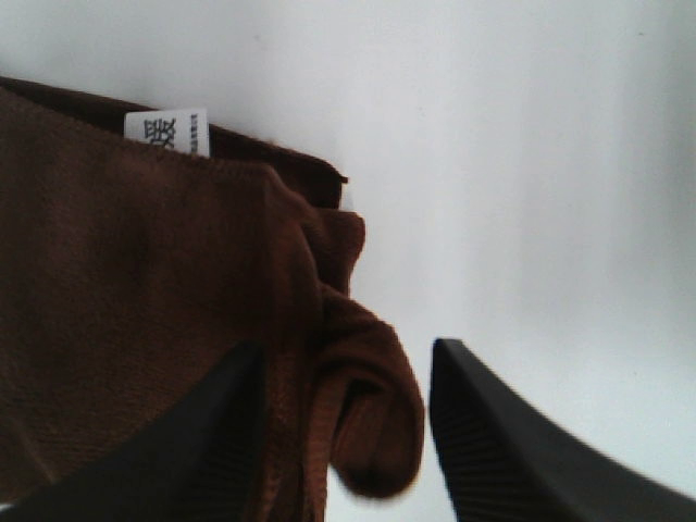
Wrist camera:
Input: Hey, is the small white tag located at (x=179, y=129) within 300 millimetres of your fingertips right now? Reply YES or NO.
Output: YES
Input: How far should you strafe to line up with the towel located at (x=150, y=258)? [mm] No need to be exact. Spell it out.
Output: Left by sixty millimetres
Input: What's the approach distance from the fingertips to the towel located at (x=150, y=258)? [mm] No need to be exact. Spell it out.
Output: Fifty-five millimetres
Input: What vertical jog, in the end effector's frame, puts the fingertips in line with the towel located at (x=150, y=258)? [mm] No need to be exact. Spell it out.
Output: Up by six millimetres
